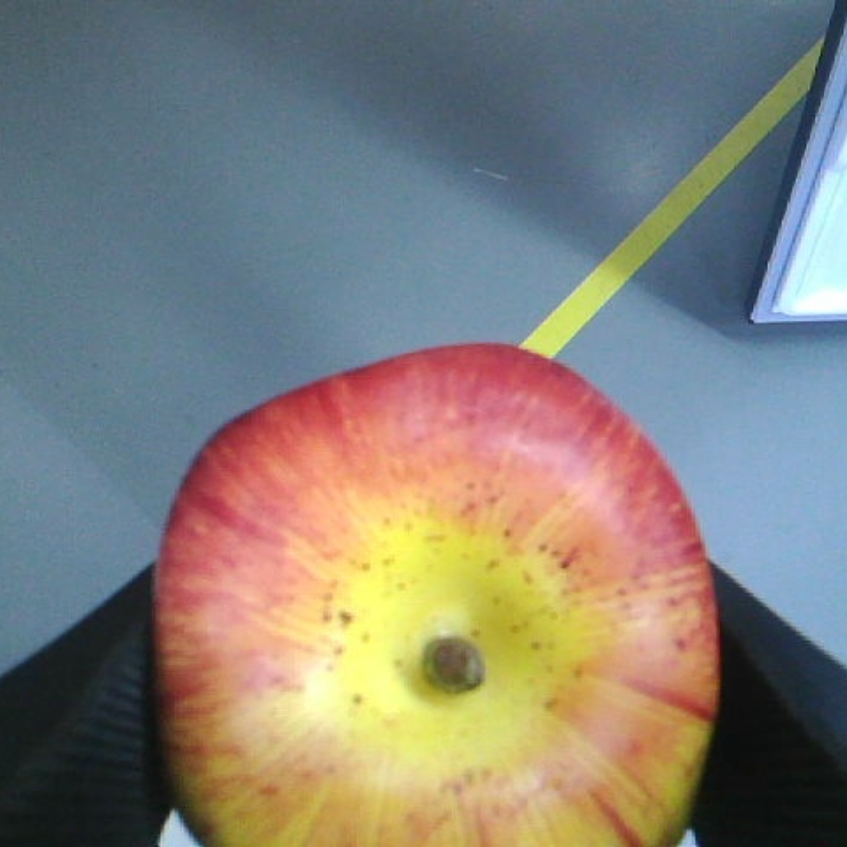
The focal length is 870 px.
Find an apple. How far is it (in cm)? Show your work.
Location: (436, 625)
Opposite edges: (156, 595), (712, 595)
Size in pixels = 712 - 156 = 556 px
True size: about 6.3 cm
Distance = focal length * true size / size in pixels = 870 * 6.3 / 556 = 9.9 cm
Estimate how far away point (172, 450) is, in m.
1.349
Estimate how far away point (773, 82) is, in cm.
161.0
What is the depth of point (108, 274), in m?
1.567
